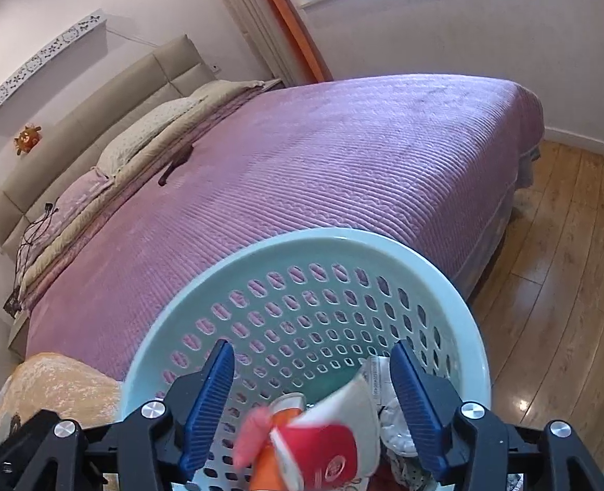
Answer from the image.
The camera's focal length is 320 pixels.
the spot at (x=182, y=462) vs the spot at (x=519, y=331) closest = spot at (x=182, y=462)
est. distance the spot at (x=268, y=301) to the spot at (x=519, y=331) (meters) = 0.748
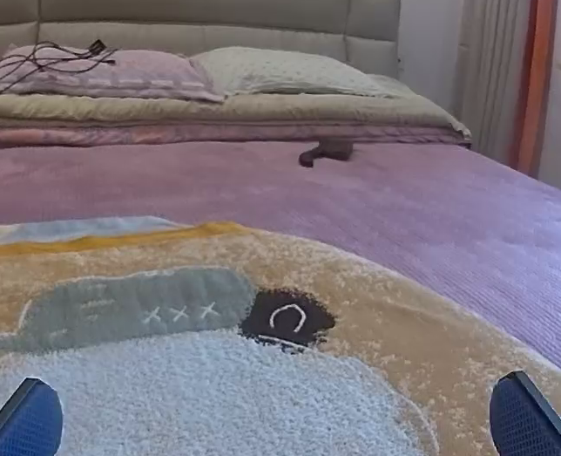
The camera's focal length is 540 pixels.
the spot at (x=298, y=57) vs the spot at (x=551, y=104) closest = spot at (x=298, y=57)
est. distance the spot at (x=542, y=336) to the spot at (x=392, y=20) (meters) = 1.963
